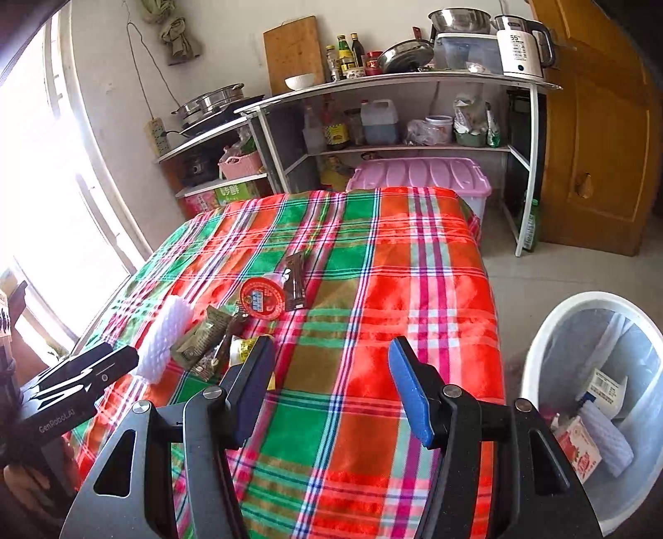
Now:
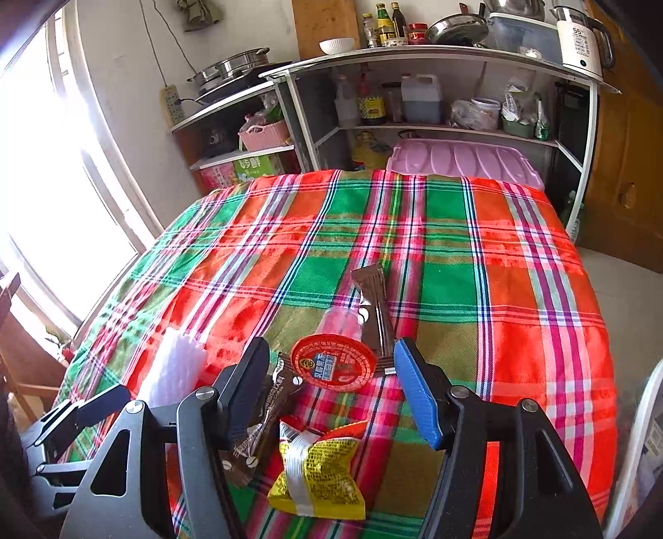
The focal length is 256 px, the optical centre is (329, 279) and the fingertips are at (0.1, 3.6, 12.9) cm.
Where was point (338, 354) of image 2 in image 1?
[263, 290]
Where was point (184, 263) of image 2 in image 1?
[177, 265]
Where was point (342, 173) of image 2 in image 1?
[289, 195]
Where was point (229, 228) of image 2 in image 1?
[210, 240]
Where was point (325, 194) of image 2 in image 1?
[277, 211]
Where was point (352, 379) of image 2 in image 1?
[273, 308]
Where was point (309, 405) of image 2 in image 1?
[251, 330]
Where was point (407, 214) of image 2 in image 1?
[330, 219]
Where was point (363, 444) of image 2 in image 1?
[279, 347]
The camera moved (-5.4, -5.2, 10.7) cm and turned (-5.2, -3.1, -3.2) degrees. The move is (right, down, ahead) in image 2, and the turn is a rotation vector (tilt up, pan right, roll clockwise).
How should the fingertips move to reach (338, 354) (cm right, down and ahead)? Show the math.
Match in image 1: (263, 290)
Lens distortion: small
Without the rotation = (263, 290) rotated by (5.2, 3.1, 3.2) degrees = (278, 263)
Parallax in y = 263 - 354 = -91 px
Pixels from centre = 263 - 279 = -16 px
Depth = (focal length · move down - pixels from centre · move ahead) / parallax = (256 · (-5.2) - (-16) · 10.7) / (-91) = (-1331.2 - (-171.2)) / (-91) = -1160 / (-91) = 12.7 cm
Right of the camera = (x - centre x) · depth / focal length = (338 - 329) · 12.7 / 256 = 0.4 cm
Down from the camera = (y - centre y) · depth / focal length = (354 - 279) · 12.7 / 256 = 3.7 cm
Offset = (right, down, depth) - fingertips = (0.4, 3.7, 12.7) - (0.1, 3.6, 12.9) = (0.3, 0.1, -0.2) cm
Between the fingers? yes
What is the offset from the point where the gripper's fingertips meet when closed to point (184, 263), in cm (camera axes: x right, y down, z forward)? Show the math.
Match in image 1: (177, 265)
Lens distortion: large, but it has little effect on this depth
Without the rotation = (177, 265) rotated by (5.2, 3.1, 3.2) degrees = (195, 234)
Parallax in y = 234 - 263 = -29 px
Pixels from centre = 234 - 279 = -45 px
Depth = (focal length · move down - pixels from centre · move ahead) / parallax = (256 · (-5.2) - (-45) · 10.7) / (-29) = (-1331.2 - (-481.5)) / (-29) = -849.7 / (-29) = 29.3 cm
Right of the camera ≈ -18.9 cm
Down from the camera ≈ -2.1 cm
Offset = (right, down, depth) - fingertips = (-18.9, -2.1, 29.3) - (0.1, 3.6, 12.9) = (-19.0, -5.7, 16.4) cm
Between the fingers? no
